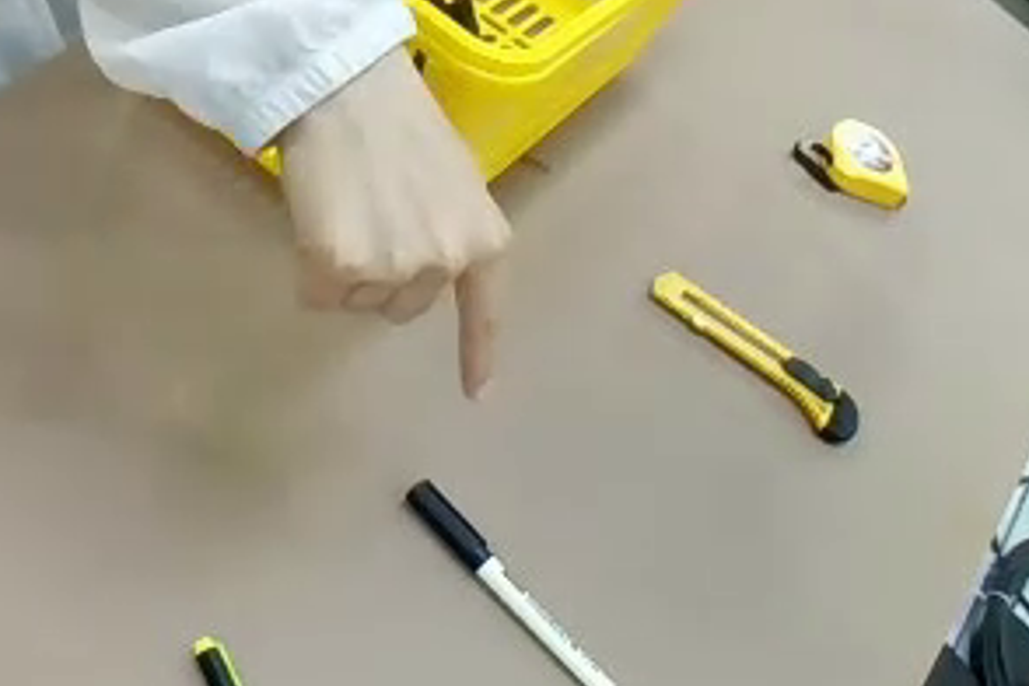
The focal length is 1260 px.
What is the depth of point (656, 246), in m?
0.747
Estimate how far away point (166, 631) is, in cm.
54.3
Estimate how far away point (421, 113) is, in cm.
47.8
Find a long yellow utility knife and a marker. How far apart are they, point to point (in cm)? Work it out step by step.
Long yellow utility knife: at (831, 411), depth ≈ 71.3 cm
Marker: at (425, 498), depth ≈ 60.3 cm
Offset in the image plane ≈ 23.9 cm
Depth offset = 71.3 - 60.3 = 11.0 cm
Total distance = √(offset in the image plane² + depth offset²) = √(23.9² + 11.0²) = 26.3 cm
